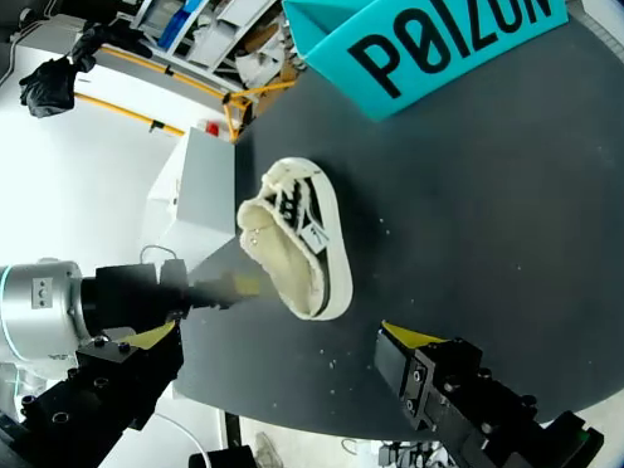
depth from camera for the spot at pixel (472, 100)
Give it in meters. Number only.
0.25
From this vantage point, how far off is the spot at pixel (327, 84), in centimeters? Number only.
46
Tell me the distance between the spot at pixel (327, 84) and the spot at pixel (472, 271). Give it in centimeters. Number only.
42
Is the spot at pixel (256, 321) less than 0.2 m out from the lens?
no
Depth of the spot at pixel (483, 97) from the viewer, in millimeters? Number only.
244
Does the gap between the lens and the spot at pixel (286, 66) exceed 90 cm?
yes
